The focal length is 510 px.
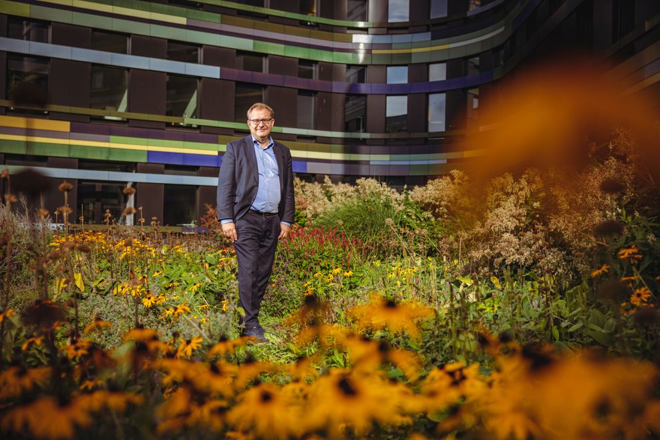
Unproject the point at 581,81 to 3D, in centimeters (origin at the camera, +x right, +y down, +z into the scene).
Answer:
(512, -281, 1042)

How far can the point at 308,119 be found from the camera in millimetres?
19031

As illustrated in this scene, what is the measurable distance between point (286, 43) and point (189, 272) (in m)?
13.2

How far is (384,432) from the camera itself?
7.68ft

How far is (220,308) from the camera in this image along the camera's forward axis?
18.2 ft

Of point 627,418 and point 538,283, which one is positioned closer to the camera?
point 627,418

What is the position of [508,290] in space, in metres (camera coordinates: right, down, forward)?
(1.33, 0.53, 3.83)

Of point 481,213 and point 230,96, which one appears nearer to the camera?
point 481,213

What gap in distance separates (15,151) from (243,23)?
8244 mm

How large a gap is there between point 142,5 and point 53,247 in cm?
1120

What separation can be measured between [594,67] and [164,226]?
1254cm

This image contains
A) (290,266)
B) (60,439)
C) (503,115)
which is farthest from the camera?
(503,115)

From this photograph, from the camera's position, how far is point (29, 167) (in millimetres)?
2812

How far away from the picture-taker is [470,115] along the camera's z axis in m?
18.6

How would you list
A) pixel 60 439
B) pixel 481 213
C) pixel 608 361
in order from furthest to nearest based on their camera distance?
pixel 481 213
pixel 608 361
pixel 60 439

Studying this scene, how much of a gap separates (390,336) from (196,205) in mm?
14048

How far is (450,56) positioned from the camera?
18.7 metres

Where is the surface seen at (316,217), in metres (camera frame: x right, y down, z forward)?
(-0.28, -0.04, 11.16)

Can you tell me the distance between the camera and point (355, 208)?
10188mm

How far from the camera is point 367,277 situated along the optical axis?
22.6ft

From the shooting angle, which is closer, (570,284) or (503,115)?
(570,284)

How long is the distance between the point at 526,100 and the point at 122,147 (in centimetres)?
1201

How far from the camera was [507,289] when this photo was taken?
3.95 meters
